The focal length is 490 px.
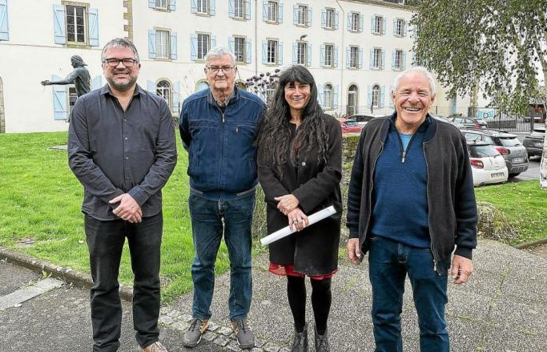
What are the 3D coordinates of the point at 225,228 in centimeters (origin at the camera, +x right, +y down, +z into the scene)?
(-36, 39, 365)

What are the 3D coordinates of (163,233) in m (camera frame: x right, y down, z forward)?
(-1.42, 0.75, 6.35)

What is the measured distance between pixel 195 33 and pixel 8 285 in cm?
2735

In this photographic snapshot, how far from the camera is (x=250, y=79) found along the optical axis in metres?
7.10

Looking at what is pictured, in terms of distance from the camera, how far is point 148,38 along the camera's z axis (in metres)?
28.4

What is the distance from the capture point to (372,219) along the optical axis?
2.98 m

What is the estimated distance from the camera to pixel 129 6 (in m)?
26.5

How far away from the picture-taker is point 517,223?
27.2 ft

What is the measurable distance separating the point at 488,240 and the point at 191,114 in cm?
524

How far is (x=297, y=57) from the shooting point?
35.5m

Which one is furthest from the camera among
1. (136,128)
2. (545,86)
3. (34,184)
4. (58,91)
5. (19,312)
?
(58,91)

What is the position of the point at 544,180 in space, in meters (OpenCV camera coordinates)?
(6.55, 0.10, 11.86)

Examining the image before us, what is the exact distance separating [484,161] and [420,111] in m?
11.7

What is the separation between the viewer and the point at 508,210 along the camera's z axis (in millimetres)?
9121

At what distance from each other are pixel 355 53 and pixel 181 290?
36637 millimetres

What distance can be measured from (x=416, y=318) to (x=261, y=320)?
129 cm

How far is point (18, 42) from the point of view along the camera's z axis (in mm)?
23407

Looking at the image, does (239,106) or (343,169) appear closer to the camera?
(239,106)

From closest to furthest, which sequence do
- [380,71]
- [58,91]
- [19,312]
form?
[19,312], [58,91], [380,71]

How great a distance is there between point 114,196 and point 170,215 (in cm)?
441

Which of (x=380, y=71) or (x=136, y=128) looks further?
(x=380, y=71)

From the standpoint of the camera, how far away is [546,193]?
11.2 metres

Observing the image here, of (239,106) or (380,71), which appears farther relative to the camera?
(380,71)
